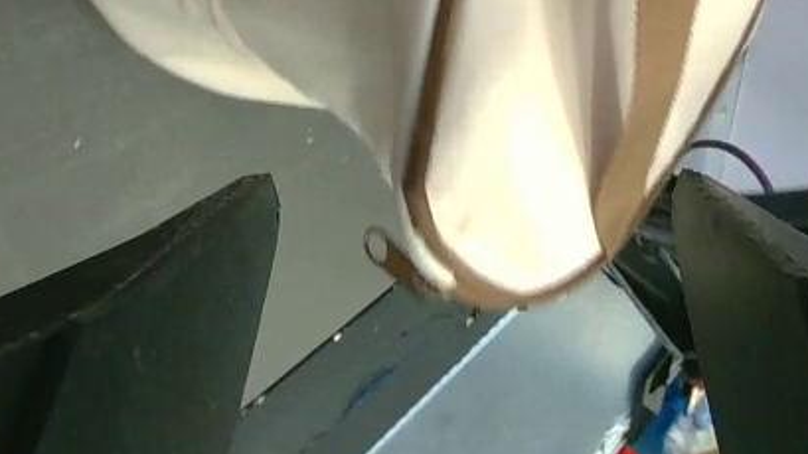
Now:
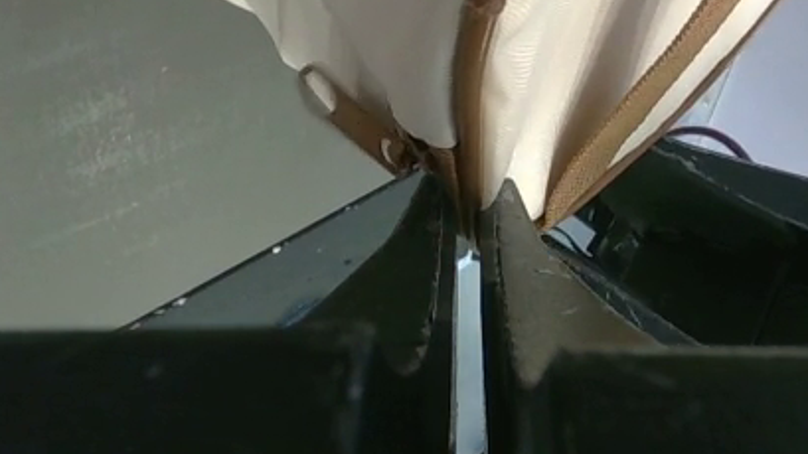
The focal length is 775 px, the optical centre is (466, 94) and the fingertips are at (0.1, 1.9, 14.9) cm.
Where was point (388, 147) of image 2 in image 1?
[416, 280]
